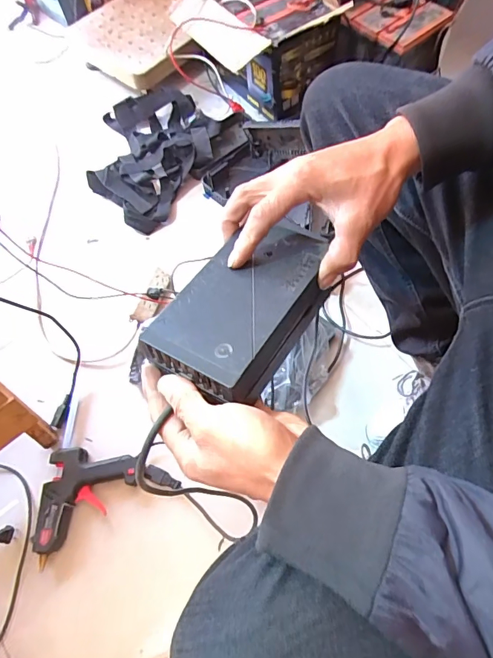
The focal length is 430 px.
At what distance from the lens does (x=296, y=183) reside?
0.34 m

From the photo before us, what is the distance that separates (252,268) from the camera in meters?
0.37

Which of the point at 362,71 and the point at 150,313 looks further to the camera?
the point at 150,313

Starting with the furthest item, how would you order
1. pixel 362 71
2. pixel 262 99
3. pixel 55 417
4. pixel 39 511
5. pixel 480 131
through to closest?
pixel 262 99, pixel 55 417, pixel 39 511, pixel 362 71, pixel 480 131

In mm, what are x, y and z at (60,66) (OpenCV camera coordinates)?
(-506, -714, 1185)

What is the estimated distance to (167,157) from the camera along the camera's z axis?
1000mm

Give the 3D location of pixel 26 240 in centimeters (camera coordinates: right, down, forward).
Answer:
(-46.9, -19.1, 93.8)

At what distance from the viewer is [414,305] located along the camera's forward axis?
57.1 centimetres

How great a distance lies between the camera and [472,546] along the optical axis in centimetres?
22.5

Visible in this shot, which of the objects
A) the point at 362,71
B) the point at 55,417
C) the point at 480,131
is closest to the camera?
the point at 480,131

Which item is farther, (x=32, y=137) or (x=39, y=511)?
(x=32, y=137)

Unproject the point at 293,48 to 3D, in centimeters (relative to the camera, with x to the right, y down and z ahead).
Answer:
(10.2, -61.3, 93.3)

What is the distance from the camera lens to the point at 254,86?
1.03 m

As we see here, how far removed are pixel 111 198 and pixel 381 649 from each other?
3.114ft

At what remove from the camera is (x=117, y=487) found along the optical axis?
732 mm

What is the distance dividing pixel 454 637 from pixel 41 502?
2.205ft

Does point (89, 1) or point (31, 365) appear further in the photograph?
point (89, 1)

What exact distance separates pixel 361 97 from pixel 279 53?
1.931 ft

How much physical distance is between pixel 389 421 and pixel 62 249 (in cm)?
76.2

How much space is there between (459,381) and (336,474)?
150 mm

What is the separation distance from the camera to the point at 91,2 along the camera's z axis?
113.8cm

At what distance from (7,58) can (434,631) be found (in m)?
1.64

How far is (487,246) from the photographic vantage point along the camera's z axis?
1.255 ft
